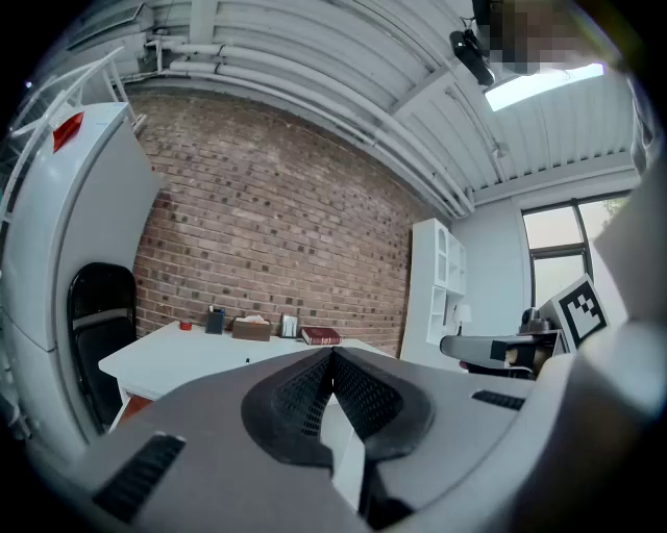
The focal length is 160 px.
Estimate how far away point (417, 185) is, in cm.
187.4
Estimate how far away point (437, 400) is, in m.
0.041
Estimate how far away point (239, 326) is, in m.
0.724
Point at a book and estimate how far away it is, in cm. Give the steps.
Position in the image: (320, 335)
Endpoints: (301, 335), (340, 335)
Size in pixels = 340 - 301 = 39 px
Real size ≈ 24.7 cm
Distance = focal length * real size / size in pixels = 160 * 24.7 / 39 = 101.3 cm
